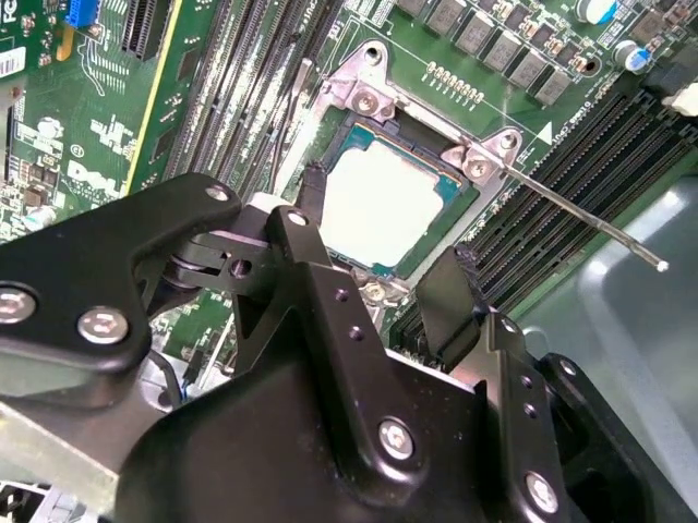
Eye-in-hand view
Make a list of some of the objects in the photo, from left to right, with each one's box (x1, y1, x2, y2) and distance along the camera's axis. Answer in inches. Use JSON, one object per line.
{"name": "green motherboard", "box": [0, 0, 698, 374], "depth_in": 6.1}
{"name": "cylindrical capacitor", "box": [22, 206, 57, 232], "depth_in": 7.2}
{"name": "cylindrical capacitor", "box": [37, 117, 63, 139], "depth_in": 6.3}
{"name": "cylindrical capacitor", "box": [613, 40, 651, 74], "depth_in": 5.0}

